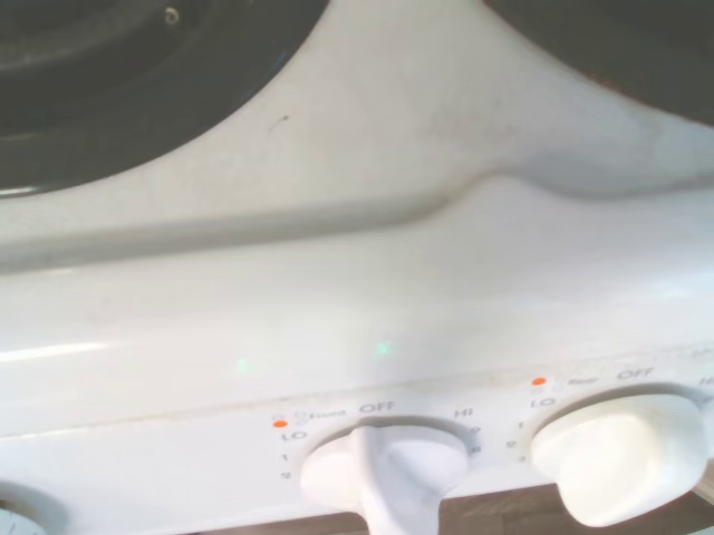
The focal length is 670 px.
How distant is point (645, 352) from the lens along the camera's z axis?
0.574 ft

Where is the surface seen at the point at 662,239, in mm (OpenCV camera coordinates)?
(69, -8, 156)

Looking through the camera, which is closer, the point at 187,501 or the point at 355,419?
the point at 355,419

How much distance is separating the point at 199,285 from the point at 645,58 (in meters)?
0.127

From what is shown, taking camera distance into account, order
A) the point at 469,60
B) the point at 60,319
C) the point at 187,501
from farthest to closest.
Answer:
the point at 187,501 → the point at 469,60 → the point at 60,319

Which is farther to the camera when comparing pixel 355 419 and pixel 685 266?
pixel 355 419

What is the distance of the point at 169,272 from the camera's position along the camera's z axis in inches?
5.95

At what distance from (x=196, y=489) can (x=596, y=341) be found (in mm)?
125

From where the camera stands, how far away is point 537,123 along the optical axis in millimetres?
172

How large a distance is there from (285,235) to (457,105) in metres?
0.056

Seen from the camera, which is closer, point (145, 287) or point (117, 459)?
point (145, 287)

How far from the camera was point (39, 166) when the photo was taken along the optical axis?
164 millimetres

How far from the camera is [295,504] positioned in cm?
22.4

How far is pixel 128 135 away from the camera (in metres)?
0.167

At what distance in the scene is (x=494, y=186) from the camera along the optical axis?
0.518 ft

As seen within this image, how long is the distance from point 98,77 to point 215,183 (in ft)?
0.129

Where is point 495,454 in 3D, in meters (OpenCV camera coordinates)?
(0.041, 0.058, 0.213)

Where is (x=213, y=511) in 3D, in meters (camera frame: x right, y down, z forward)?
(-0.050, 0.078, 0.219)

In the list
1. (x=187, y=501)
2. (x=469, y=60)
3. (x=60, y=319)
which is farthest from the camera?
(x=187, y=501)

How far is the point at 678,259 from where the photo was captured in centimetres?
15.7

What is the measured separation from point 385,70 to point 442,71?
15mm

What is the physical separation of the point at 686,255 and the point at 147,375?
128mm

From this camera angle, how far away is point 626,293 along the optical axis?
157 mm
